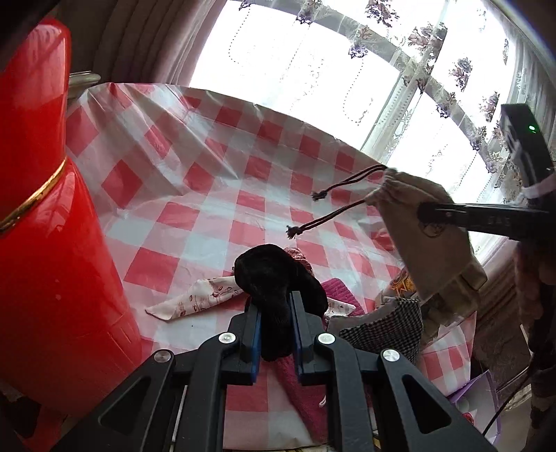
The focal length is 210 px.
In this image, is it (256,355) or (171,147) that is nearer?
(256,355)

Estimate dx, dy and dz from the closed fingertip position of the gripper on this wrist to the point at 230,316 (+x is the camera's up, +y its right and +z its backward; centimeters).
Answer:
(-4.8, -4.6, -8.4)

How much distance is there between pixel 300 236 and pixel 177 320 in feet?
0.856

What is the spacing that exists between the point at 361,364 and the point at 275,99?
65.0 cm

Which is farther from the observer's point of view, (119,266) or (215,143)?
(215,143)

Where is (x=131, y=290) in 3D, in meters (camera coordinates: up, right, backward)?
(-0.055, -0.153, -0.187)

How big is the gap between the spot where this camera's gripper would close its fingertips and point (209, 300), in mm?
108

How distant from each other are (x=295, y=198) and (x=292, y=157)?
11.5 centimetres

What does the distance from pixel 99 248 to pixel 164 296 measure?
0.137 meters

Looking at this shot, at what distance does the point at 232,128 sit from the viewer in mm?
461

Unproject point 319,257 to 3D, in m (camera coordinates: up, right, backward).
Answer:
(-0.031, 0.077, -0.359)

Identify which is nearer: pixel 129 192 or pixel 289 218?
pixel 129 192

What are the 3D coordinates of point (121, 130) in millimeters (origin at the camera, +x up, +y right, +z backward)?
(165, -232, -232)

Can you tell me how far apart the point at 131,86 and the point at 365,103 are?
60.8cm

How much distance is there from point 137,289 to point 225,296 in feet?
0.323

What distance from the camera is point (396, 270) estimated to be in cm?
43.2

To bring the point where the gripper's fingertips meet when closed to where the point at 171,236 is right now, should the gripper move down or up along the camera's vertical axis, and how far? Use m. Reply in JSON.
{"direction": "up", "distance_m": 0.039}

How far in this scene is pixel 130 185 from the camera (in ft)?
0.868

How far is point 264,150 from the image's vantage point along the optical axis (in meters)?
0.488

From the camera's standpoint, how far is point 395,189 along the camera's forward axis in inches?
7.27

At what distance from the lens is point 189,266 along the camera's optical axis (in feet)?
0.806

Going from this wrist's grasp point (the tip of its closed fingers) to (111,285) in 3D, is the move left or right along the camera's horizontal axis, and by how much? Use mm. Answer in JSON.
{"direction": "left", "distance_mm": 88}

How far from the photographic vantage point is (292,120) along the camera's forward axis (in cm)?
50.0

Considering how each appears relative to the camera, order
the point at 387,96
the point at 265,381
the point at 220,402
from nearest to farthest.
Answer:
the point at 220,402
the point at 265,381
the point at 387,96

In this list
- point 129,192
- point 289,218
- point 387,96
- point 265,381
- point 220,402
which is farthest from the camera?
point 387,96

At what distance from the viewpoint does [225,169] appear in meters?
0.429

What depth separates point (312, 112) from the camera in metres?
0.546
